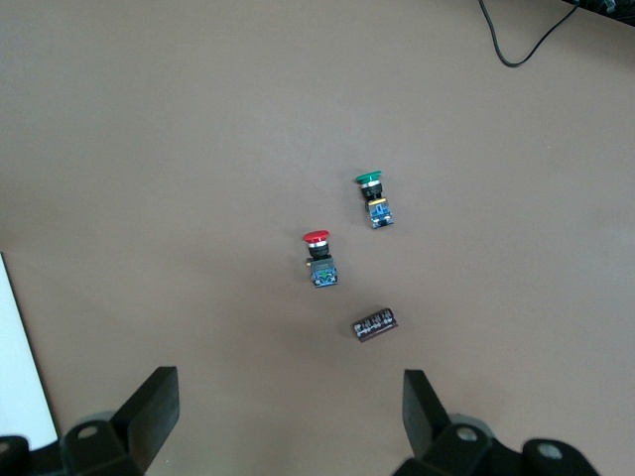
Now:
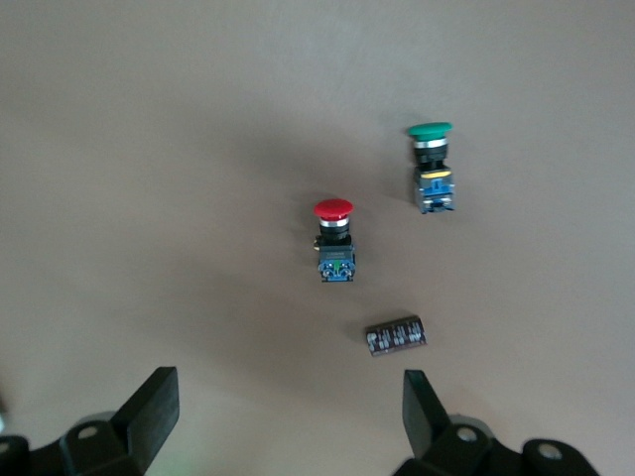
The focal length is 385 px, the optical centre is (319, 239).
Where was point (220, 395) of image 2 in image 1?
[248, 402]
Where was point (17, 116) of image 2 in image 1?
[99, 204]
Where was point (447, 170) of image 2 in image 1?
[384, 198]
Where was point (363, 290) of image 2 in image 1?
[345, 293]
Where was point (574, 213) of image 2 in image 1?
[473, 217]
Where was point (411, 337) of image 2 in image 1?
[385, 321]
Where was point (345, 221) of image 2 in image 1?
[325, 242]
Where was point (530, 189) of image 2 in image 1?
[441, 206]
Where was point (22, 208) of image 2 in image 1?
[96, 268]
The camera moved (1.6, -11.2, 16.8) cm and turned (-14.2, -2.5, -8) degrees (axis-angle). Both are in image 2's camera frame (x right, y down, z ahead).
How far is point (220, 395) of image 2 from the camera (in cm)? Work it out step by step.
Match in image 1: (248, 402)
Lens distortion: small
With the camera's turn undone = (248, 402) rotated by (14.2, 2.5, 8) degrees = (255, 288)
Parallax in y = 288 - 395 = -107 px
Pixels from centre = 288 - 239 = 49 px
Depth = (focal length * move down - pixels from centre * move ahead) / parallax = (385 * (-11.2) - 49 * 16.8) / (-107) = (-4312 - 823.2) / (-107) = -5135.2 / (-107) = 48.0 cm
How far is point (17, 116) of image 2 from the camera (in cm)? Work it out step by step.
Match in image 1: (99, 204)
Lens distortion: small
With the camera's turn undone = (99, 204) rotated by (14.2, 2.5, 8) degrees = (121, 75)
Parallax in x = 121 - 17 = 104 px
Pixels from centre = 121 - 319 = -198 px
Depth = (focal length * move right - pixels from centre * move ahead) / parallax = (385 * 1.6 - (-198) * 16.8) / 104 = (616 - (-3326.4)) / 104 = 3942.4 / 104 = 37.9 cm
